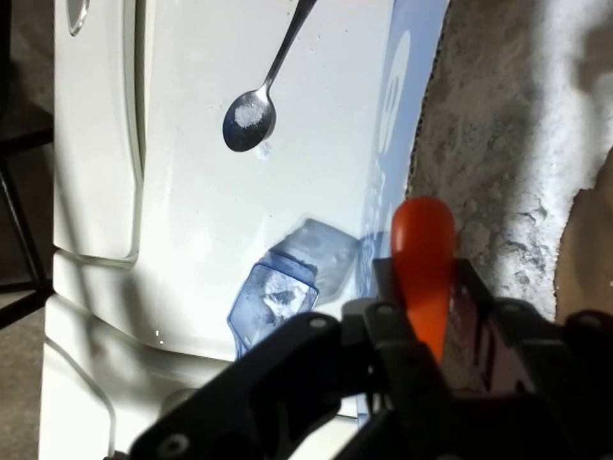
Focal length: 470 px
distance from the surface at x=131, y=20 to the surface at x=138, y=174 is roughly 5.5in
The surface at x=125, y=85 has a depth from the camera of 17.6in.
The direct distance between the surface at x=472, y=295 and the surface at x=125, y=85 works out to 16.1in.
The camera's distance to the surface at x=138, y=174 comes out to 18.6in.
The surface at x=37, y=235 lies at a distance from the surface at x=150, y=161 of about 45.8in.
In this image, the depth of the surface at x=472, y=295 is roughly 5.4in.
